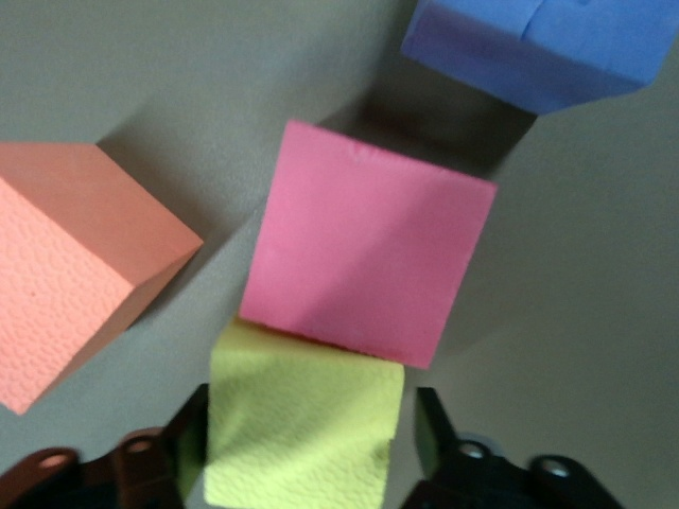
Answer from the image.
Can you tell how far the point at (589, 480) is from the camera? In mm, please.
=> About 98 mm.
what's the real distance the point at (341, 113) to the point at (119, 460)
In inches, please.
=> About 5.4 in.
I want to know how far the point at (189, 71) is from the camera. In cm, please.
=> About 16.0 cm.
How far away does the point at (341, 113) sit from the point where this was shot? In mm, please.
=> About 164 mm.
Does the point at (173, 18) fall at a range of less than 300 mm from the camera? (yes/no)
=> Yes.
